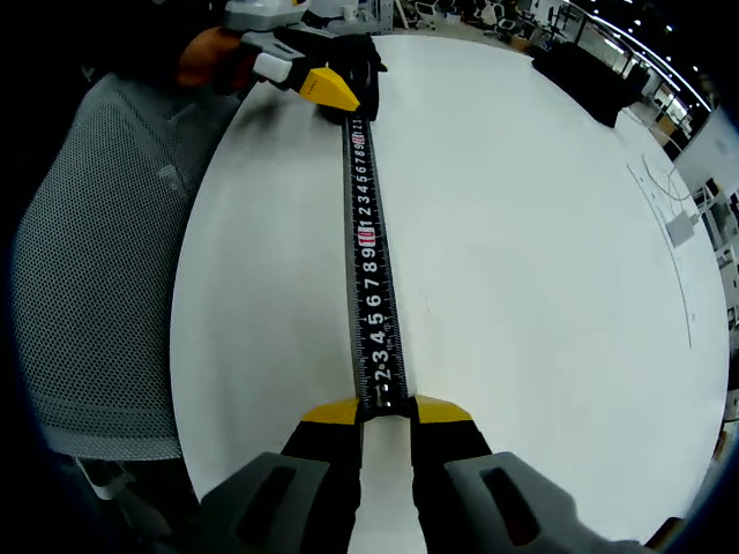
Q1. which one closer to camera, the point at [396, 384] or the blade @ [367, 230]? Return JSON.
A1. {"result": "point at [396, 384]"}

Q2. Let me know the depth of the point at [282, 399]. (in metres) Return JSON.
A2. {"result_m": 0.125}

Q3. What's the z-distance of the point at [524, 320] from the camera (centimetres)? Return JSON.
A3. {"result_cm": 13.6}

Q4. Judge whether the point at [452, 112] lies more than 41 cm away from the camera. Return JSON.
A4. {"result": false}

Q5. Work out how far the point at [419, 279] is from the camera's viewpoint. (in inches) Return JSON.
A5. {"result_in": 5.8}

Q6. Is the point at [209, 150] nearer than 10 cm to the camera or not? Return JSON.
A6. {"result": false}

